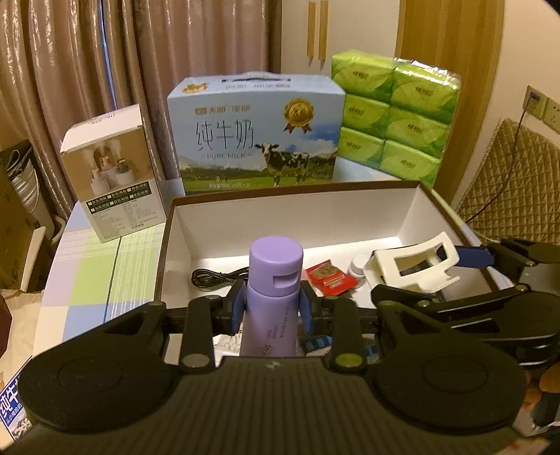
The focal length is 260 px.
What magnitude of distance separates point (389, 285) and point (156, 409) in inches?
6.27

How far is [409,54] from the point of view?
0.446m

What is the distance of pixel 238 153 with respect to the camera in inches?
16.17

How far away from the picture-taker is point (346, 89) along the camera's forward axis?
1.557ft

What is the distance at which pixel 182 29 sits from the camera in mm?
856

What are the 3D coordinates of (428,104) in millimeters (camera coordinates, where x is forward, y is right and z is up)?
(394, 294, 227)

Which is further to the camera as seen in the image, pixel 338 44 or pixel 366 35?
pixel 338 44

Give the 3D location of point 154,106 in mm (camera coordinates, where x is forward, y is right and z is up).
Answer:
(1075, -576, 565)

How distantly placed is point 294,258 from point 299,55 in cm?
102.9

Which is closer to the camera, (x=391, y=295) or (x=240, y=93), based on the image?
(x=391, y=295)

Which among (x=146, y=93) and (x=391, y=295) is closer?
(x=391, y=295)

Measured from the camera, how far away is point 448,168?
773 mm

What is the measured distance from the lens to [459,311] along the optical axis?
0.106 meters

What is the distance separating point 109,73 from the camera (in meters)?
0.848

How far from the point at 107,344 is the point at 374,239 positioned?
405 mm

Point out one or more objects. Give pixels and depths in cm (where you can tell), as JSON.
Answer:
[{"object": "small product box", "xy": [112, 174], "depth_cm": 32.2}, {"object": "red snack packet", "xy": [329, 276], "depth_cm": 32.2}, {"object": "open white-lined box", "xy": [298, 217], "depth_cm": 34.2}, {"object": "black cable", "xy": [217, 278]}, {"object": "purple bottle", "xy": [275, 280], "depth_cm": 12.5}, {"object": "milk carton case", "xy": [255, 137], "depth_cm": 39.4}]

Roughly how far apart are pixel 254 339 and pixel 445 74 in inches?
21.03

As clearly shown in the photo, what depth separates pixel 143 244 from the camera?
390mm
